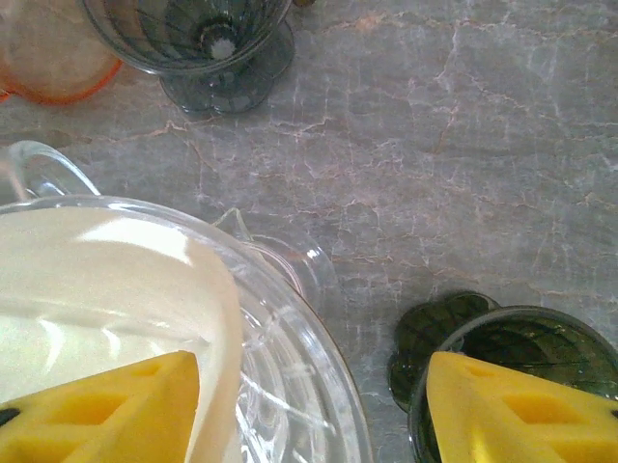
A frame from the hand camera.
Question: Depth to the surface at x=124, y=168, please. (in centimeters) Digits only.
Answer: 25.5

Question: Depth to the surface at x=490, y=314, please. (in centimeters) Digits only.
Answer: 17.1

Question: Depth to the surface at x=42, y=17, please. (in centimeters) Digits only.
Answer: 25.7

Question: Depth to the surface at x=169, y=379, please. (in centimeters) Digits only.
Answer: 7.6

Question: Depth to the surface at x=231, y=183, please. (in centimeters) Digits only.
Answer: 25.5

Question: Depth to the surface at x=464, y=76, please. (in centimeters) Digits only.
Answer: 25.7

